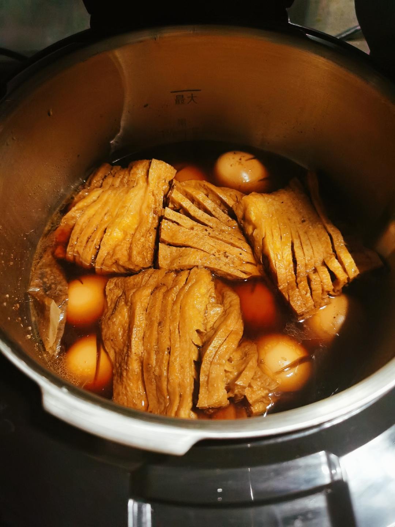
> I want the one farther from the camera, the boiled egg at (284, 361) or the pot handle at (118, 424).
boiled egg
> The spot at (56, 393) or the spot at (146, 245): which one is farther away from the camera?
spot at (146, 245)
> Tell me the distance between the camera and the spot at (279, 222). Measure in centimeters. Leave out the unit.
42.6
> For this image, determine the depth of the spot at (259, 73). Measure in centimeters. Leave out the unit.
44.8
